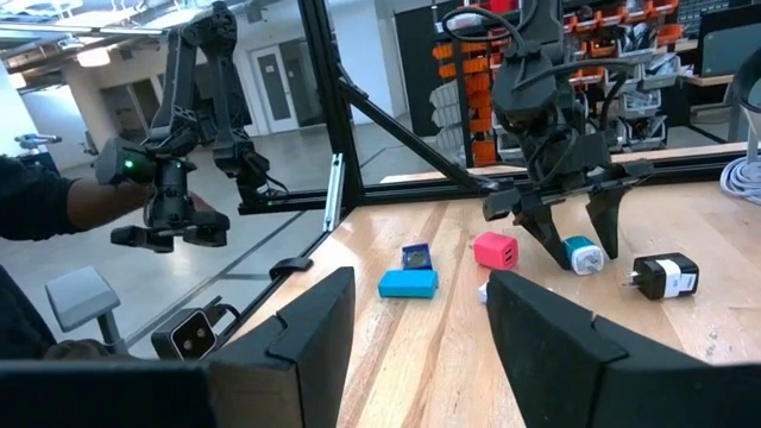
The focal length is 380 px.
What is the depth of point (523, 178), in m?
0.666
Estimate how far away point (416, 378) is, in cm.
31.4
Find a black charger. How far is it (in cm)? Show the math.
Pixel: (664, 274)
Edge pixels: (660, 254), (665, 298)
Size in pixels = √((665 - 660)² + (298 - 254)²) = 44 px
Actual size ≈ 3.9 cm
Distance from the camera = focal length · actual size / size in pixels = 380 · 3.9 / 44 = 33.7 cm
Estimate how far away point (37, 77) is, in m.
4.328
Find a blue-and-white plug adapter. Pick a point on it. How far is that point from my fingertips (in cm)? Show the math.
Where the fingertips would meet: at (419, 280), depth ≈ 10.9 cm
Blue-and-white plug adapter: at (585, 253), depth ≈ 39.7 cm
Forward = object depth - fingertip depth = 39.7 - 10.9 = 28.8 cm
Right of the fingertips ≈ 20.2 cm
Down from the fingertips ≈ 2.1 cm
Straight-line distance = √(forward² + right² + down²) = √(28.8² + 20.2² + 2.1²) = 35.2 cm
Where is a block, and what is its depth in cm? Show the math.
Pixel: (495, 247)
Edge pixels: (473, 250), (517, 250)
Size in pixels = 517 - 473 = 44 px
Actual size ≈ 4.9 cm
Distance from the camera = focal length · actual size / size in pixels = 380 · 4.9 / 44 = 42.3 cm
